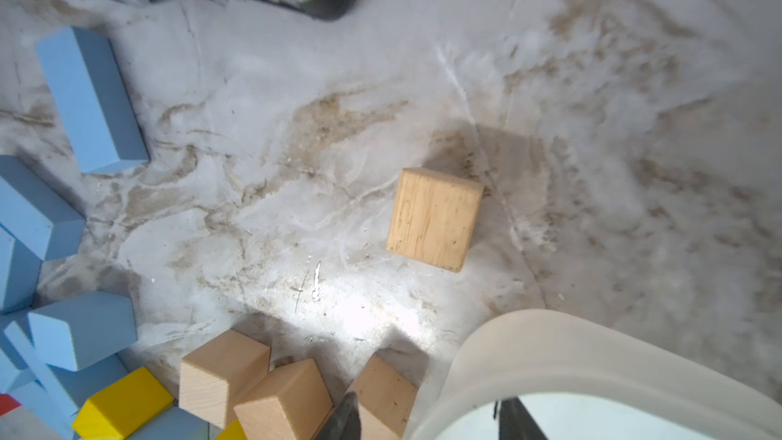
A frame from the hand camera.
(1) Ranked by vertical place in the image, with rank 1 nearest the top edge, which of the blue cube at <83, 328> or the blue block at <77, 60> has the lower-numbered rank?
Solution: the blue block
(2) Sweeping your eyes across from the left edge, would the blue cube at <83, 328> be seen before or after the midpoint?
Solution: before
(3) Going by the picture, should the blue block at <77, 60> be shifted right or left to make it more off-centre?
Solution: left
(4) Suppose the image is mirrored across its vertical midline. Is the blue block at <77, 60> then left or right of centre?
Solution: right
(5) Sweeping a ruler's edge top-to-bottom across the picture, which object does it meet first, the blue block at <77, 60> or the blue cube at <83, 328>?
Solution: the blue block
